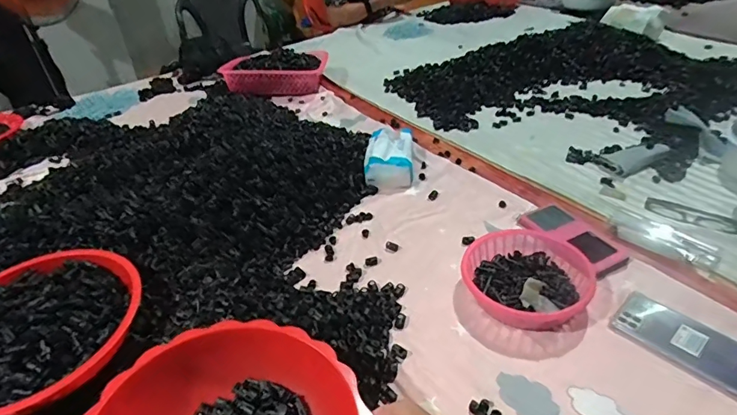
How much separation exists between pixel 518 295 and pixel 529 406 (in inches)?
5.99

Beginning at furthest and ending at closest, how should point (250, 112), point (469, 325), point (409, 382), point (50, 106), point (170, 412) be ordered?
point (50, 106)
point (250, 112)
point (469, 325)
point (409, 382)
point (170, 412)

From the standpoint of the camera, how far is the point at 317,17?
221.1 centimetres

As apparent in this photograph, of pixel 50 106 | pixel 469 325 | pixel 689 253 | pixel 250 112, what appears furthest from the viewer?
pixel 50 106

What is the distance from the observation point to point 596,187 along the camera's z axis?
859 mm

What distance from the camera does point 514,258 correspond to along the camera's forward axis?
697 mm

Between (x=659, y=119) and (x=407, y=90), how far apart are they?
620mm

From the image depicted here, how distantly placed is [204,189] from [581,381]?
2.007 ft

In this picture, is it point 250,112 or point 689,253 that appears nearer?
point 689,253

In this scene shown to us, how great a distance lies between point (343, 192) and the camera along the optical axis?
2.825 ft

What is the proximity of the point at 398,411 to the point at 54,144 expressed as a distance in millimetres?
1157

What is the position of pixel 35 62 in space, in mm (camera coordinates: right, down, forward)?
(-1635, -712, 2271)

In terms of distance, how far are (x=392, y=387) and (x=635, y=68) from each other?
1.261m

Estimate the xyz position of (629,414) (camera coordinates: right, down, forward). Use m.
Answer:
(0.283, 0.224, 0.502)

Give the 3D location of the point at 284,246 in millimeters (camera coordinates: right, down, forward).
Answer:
(-137, 64, 749)

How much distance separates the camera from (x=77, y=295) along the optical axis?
590 mm

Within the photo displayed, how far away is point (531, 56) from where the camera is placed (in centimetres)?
140.6

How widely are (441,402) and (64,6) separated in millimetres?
2528

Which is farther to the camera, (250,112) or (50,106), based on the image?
(50,106)

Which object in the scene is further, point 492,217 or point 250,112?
point 250,112

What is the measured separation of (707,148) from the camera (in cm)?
94.3

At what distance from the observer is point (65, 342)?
53.7 centimetres

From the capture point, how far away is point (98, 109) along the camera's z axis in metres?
1.359
